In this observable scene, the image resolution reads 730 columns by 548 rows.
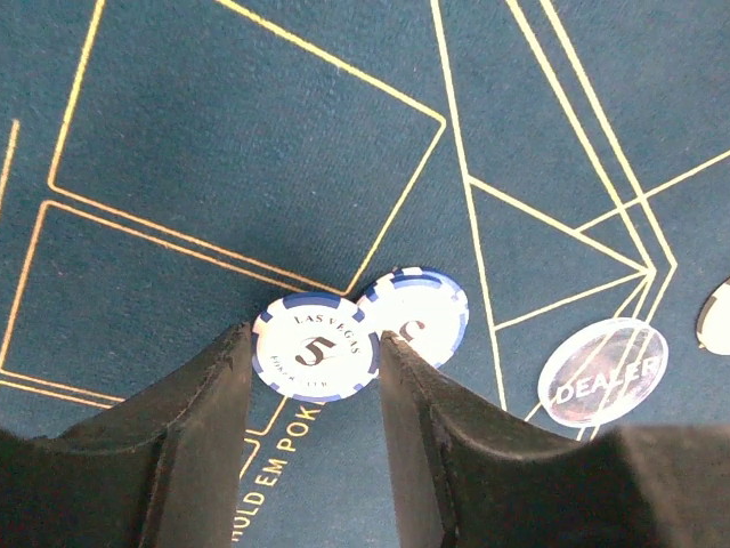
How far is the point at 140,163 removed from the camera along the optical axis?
0.401 ft

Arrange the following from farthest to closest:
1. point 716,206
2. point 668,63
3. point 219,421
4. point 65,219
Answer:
point 716,206, point 668,63, point 65,219, point 219,421

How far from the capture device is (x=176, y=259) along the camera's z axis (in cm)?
13.7

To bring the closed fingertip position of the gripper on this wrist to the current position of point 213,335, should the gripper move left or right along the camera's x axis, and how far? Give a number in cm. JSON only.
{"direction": "left", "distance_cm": 3.2}

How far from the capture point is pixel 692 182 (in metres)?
0.17

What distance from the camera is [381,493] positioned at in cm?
20.7

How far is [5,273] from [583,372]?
0.20 m

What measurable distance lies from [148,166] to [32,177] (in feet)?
0.10

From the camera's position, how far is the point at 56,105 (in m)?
0.11

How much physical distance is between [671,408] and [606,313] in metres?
0.07

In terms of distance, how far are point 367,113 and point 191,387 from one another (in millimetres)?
82

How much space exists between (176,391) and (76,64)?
80mm

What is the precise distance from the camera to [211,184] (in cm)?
13.0

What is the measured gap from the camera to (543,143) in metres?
0.15

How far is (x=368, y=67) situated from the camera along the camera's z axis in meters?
0.13

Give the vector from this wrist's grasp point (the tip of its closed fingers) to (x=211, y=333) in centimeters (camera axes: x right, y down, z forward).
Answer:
(-3.3, 0.0, 0.3)

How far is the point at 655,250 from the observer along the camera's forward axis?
0.583 feet

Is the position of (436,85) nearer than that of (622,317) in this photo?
Yes

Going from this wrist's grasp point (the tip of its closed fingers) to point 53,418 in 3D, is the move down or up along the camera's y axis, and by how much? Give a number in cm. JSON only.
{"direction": "down", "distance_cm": 2.8}

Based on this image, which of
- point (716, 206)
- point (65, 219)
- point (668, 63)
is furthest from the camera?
point (716, 206)

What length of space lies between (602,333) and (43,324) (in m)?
0.19

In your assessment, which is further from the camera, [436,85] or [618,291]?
[618,291]

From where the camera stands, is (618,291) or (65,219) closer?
(65,219)

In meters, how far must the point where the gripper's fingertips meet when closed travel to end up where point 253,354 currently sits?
0.02

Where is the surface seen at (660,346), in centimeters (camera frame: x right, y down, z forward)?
(11.2, 2.7, 19.5)

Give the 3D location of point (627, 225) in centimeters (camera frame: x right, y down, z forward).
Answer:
(8.6, -1.6, 16.9)

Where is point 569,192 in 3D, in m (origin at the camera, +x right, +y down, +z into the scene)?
(0.063, -0.025, 0.158)
